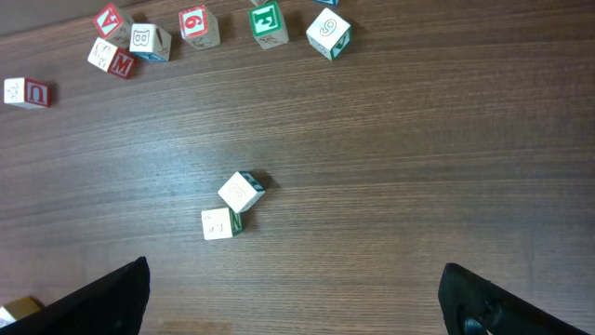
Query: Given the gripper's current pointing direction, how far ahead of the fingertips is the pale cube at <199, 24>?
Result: 0.267 m from the fingertips.
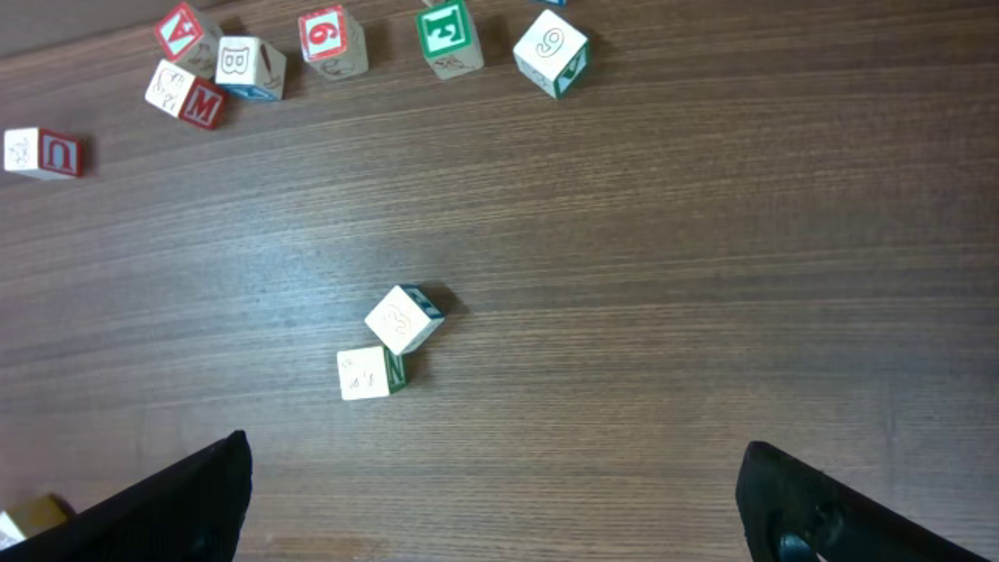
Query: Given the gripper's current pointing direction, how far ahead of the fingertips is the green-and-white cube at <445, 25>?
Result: 0.254 m from the fingertips.
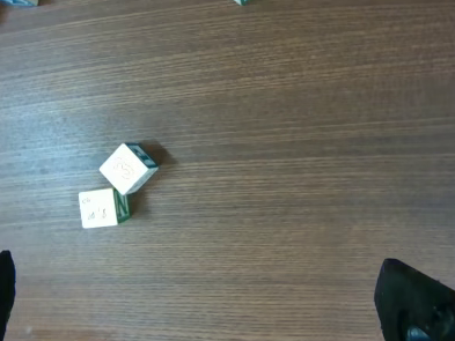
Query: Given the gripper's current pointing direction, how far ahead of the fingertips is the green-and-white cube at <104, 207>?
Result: 0.175 m from the fingertips.
